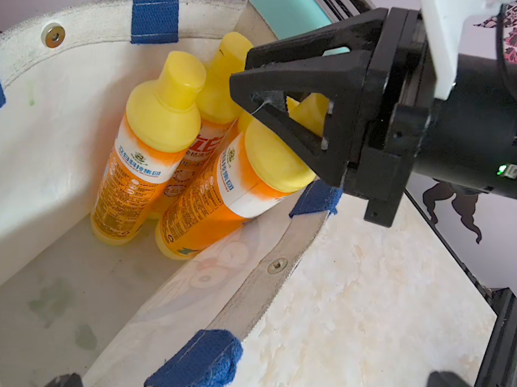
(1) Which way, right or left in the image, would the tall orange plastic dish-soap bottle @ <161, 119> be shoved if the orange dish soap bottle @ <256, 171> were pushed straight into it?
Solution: left
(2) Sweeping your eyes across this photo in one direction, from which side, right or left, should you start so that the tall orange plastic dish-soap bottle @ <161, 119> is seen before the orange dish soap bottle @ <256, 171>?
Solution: left
